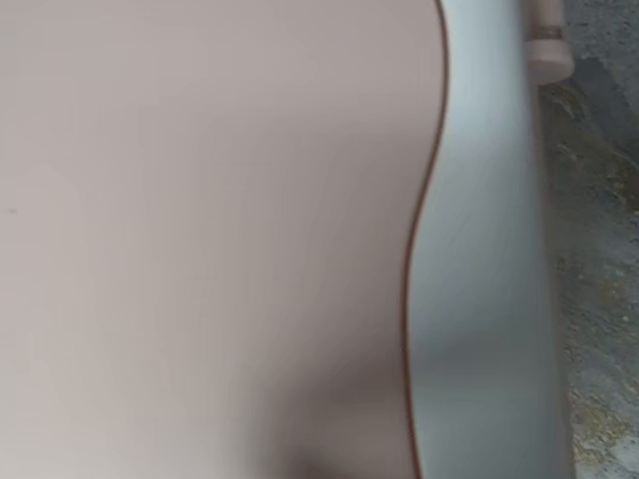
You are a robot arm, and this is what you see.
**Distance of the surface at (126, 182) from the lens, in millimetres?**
136

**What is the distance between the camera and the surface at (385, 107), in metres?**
0.124

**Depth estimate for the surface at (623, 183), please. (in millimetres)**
255

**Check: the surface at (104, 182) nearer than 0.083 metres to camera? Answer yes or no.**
no

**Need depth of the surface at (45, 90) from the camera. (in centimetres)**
14.3

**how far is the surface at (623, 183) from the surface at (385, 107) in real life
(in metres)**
0.178

